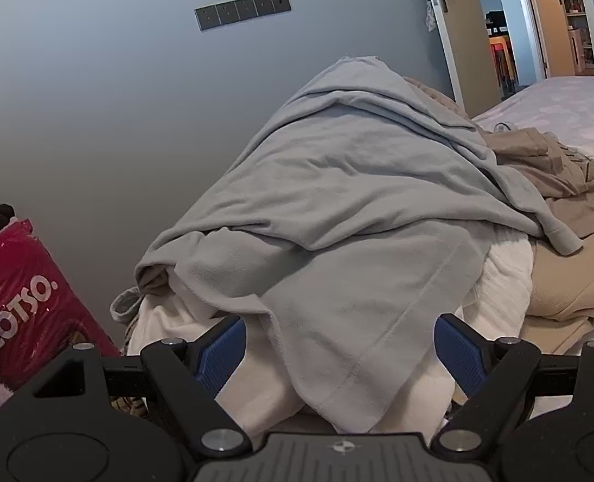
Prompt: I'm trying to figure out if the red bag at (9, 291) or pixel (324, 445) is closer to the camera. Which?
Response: pixel (324, 445)

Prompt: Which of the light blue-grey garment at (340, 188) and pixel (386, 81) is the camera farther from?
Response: pixel (386, 81)

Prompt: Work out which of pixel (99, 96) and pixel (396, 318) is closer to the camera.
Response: pixel (396, 318)

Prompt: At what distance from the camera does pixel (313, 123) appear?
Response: about 9.9 in

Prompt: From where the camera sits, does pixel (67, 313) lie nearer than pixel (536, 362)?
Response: no

